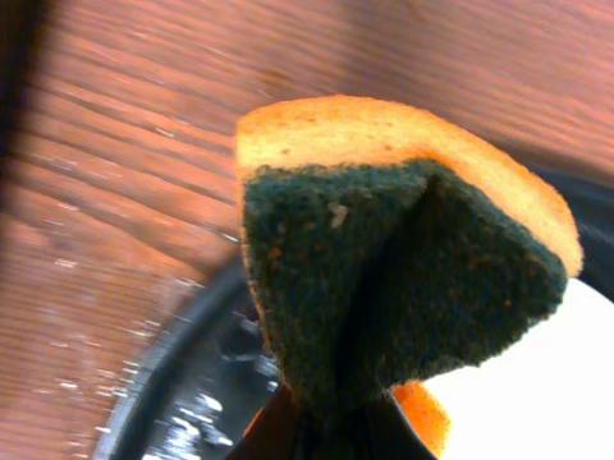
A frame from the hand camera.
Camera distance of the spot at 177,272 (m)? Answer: Somewhere near 0.193 meters.
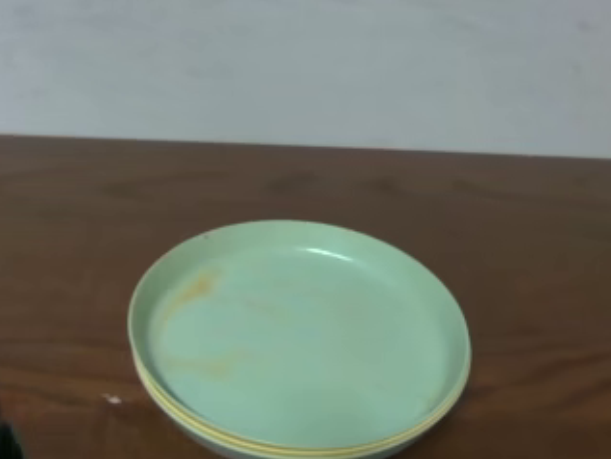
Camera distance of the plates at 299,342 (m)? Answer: Somewhere near 0.350 meters.
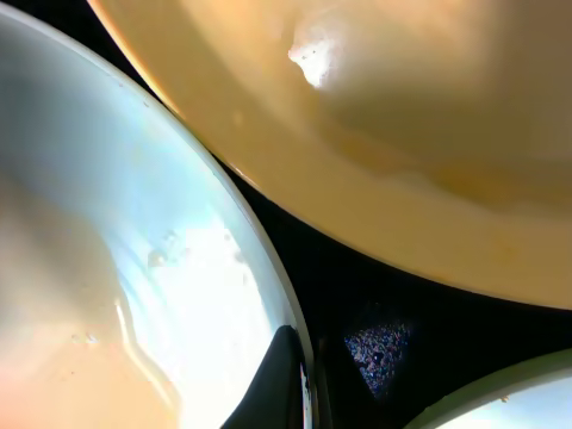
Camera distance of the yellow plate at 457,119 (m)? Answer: Somewhere near 0.077 meters.
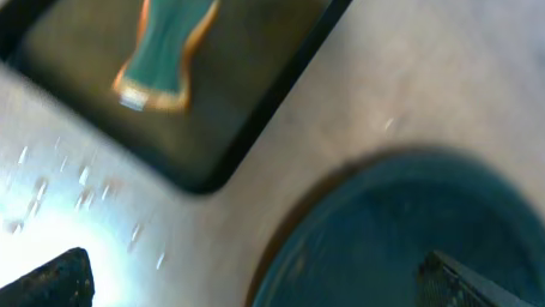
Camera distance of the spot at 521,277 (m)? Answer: Somewhere near 0.409 meters.
